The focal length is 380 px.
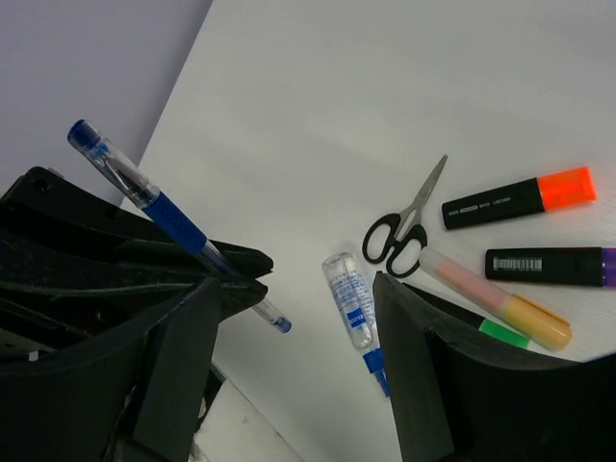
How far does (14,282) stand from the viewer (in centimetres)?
15.1

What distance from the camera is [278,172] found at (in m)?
0.444

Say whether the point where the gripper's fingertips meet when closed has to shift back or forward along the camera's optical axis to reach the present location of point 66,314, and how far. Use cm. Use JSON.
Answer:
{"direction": "forward", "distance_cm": 2.3}

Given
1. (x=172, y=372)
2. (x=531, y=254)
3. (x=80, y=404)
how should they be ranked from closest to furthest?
(x=80, y=404) → (x=172, y=372) → (x=531, y=254)

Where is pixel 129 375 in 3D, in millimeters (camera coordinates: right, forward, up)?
(-36, 76, -29)

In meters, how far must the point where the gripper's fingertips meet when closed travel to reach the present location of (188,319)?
0.049

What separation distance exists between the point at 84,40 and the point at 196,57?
15.1 centimetres

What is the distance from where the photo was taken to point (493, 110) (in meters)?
0.323

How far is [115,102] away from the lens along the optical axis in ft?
1.886

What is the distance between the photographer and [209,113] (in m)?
0.540

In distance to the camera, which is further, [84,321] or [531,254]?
[531,254]

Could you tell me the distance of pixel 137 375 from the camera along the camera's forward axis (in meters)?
0.080

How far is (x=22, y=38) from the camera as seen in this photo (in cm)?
46.9

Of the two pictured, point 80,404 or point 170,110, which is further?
point 170,110

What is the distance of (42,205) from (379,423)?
29.5 centimetres

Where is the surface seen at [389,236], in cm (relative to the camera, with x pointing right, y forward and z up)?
(7.3, 35.0, -0.2)

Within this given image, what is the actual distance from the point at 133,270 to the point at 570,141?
12.35 inches

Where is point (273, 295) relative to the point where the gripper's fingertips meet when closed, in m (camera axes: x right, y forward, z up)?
(-0.034, 0.265, -0.048)

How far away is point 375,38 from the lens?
405mm

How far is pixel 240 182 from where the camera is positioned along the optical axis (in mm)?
477

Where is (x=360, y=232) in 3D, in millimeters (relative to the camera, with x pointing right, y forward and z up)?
(49, 370, 1)

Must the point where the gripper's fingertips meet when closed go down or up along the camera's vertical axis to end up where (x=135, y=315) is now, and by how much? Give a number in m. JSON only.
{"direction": "down", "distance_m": 0.021}

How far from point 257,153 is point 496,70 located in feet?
0.888

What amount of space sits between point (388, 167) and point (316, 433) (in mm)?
261

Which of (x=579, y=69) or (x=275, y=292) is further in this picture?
(x=275, y=292)

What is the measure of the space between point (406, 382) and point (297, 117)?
0.386 metres

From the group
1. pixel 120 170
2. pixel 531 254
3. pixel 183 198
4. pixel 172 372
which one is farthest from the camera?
pixel 183 198
